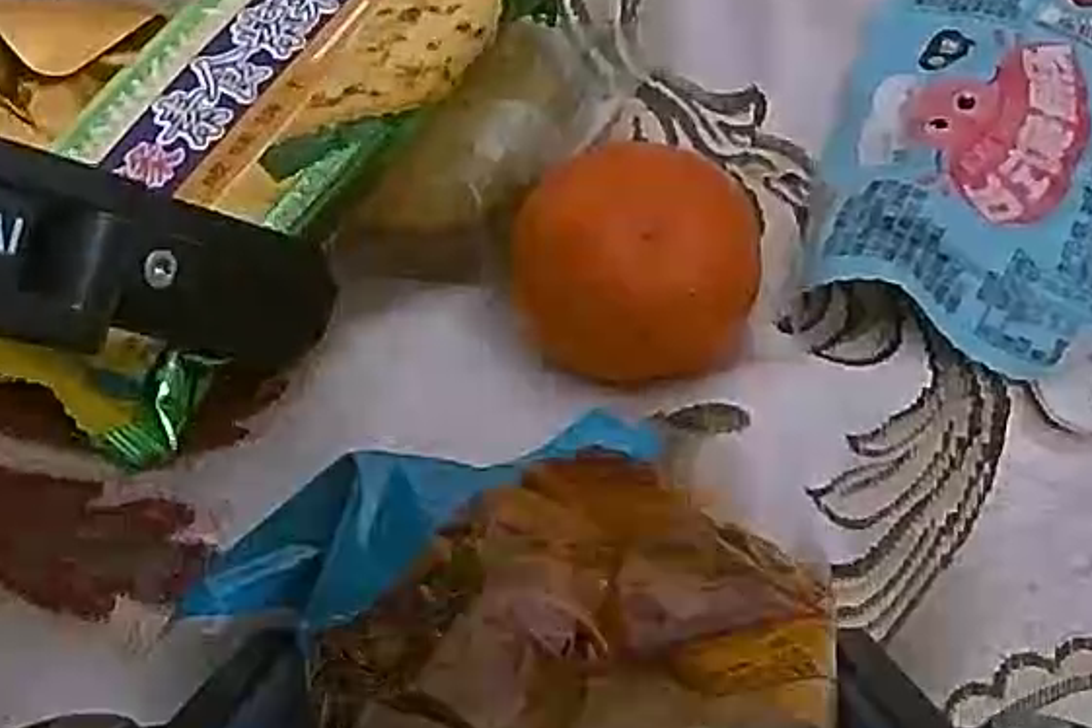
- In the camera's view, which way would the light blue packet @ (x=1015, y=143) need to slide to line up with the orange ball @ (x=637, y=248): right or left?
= left
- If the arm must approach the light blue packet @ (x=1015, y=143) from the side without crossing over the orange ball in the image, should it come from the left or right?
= right
